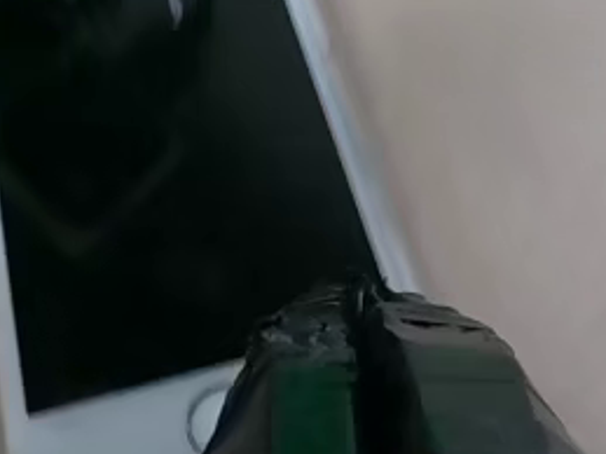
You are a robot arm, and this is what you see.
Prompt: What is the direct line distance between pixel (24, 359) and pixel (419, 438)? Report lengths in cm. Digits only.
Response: 8.1

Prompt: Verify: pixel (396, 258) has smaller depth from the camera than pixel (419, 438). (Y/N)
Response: N.

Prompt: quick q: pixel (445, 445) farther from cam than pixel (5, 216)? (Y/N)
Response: N.

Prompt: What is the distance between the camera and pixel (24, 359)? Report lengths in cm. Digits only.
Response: 12.9

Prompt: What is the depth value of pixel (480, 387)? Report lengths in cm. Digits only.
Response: 7.0

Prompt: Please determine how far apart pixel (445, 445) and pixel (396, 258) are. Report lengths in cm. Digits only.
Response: 7.5

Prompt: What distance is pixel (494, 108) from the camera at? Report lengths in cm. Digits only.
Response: 14.8

